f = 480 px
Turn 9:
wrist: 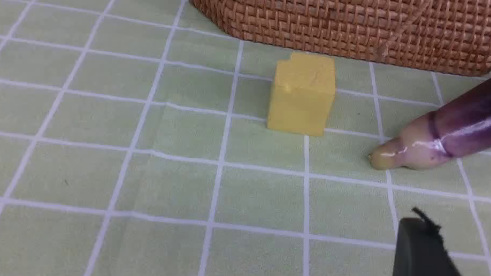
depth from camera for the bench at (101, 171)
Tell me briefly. Looks like 25.3 centimeters.
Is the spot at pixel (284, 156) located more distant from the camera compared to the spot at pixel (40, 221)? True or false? True
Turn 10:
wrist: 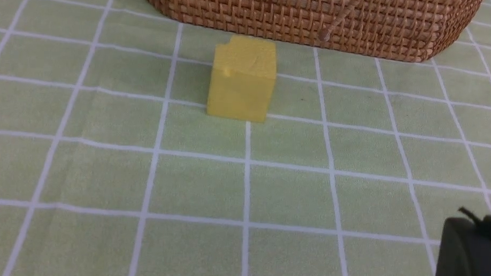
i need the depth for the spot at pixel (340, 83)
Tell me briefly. It's 34.0 centimeters away.
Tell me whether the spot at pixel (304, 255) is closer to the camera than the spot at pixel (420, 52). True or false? True
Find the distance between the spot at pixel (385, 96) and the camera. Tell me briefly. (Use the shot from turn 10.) It's roughly 34.3 centimeters from the lens.
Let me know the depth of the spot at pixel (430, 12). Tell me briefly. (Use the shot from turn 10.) 32.2 centimeters, roughly.
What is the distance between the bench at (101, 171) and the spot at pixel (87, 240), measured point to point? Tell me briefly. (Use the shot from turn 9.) It comes to 4.1 centimeters.
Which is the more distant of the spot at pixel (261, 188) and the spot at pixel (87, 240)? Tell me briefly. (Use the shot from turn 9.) The spot at pixel (261, 188) is farther.
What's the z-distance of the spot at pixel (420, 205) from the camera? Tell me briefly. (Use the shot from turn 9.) Roughly 27.3 centimeters from the viewpoint.
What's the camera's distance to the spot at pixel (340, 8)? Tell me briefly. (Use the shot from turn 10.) Its depth is about 32.1 centimeters.
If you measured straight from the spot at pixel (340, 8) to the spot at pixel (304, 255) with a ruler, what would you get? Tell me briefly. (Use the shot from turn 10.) Around 17.3 centimeters.
